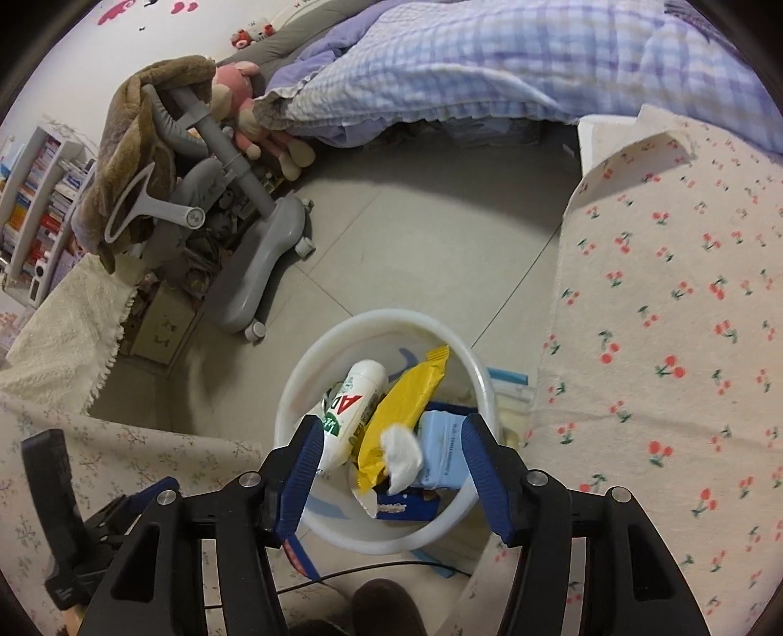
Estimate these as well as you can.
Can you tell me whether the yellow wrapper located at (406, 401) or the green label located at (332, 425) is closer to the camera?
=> The yellow wrapper, it seems.
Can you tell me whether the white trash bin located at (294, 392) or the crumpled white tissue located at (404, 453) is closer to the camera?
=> The crumpled white tissue, it seems.
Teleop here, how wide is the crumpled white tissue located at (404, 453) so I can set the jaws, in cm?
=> It's about 2.5 centimetres across.
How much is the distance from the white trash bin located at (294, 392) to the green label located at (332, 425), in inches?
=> It's about 1.8 inches.
